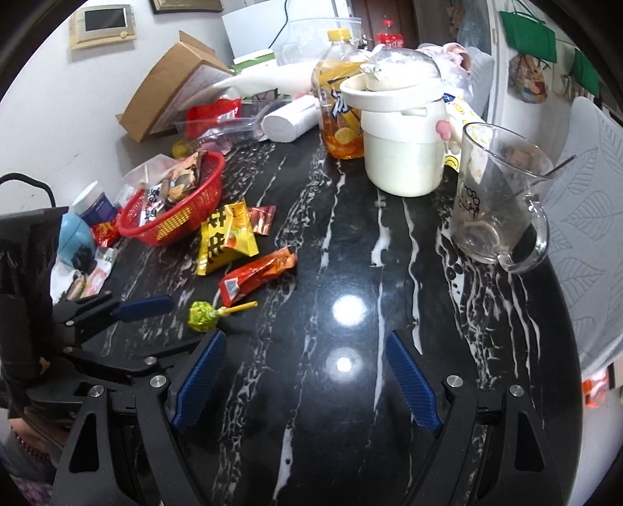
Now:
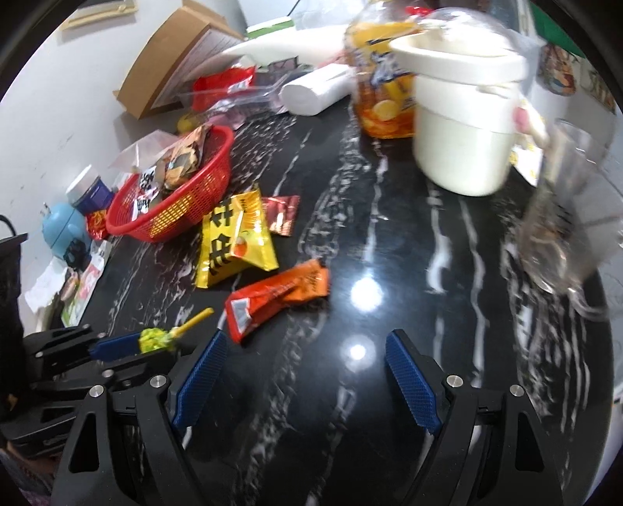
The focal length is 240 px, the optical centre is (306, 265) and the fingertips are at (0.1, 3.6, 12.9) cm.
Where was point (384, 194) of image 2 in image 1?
[341, 201]
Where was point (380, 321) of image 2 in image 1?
[335, 288]
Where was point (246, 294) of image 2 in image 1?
[235, 275]
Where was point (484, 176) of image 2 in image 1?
[418, 180]
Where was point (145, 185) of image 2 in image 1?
[152, 198]
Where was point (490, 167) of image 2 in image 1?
[421, 172]
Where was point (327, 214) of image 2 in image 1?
[296, 218]
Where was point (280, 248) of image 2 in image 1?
[260, 243]
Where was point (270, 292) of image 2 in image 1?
[253, 271]
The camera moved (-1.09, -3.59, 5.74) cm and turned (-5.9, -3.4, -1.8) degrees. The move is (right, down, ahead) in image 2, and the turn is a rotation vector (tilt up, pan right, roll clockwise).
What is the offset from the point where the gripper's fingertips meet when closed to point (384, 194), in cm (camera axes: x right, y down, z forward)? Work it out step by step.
In image 1: (341, 201)
Lens distortion: too large to triangulate
Estimated depth ≈ 19.9 cm
Right of the camera ≈ 6.9 cm
Down from the camera ≈ -6.3 cm
From the fingertips = (right, down, depth) − fingertips = (6.9, -6.3, 19.9) − (0.1, 3.6, 12.9) = (6.8, -9.9, 7.0) cm
Would closing now pinch that exact spot? no
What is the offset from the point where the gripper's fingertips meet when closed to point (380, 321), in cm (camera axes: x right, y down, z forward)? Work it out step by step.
In image 1: (335, 288)
Lens distortion: small
With the camera's turn undone = (335, 288) rotated by (5.9, 3.4, 1.8) degrees = (349, 264)
Disparity in y = 264 − 321 = -57 px
Pixels from centre = 264 − 265 = -1 px
Depth = (focal length × move down − pixels from centre × move ahead) / disparity = (240 × (-3.59) − (-1) × 5.74) / (-57) = (-861.6 − (-5.74)) / (-57) = -855.86 / (-57) = 15.0 cm
Right of the camera ≈ 4.9 cm
Down from the camera ≈ 3.6 cm
From the fingertips = (right, down, depth) − fingertips = (4.9, 3.6, 15.0) − (0.1, 3.6, 12.9) = (4.8, 0.0, 2.1) cm
Would closing now pinch that exact spot? no
